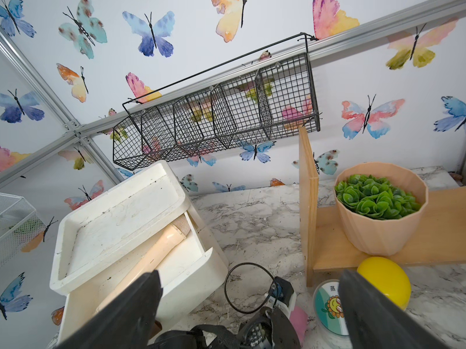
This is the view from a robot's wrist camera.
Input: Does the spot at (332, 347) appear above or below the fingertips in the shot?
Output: Below.
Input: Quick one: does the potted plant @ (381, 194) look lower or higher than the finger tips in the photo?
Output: Higher.
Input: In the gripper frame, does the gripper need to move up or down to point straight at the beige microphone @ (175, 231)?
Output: Down.
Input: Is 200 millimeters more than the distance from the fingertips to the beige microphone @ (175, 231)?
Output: No.
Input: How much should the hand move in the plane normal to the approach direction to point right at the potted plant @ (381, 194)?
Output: Right: 21.9 centimeters / down: 8.1 centimeters.
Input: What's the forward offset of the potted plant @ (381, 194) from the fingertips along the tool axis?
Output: Approximately 20.6 centimeters.
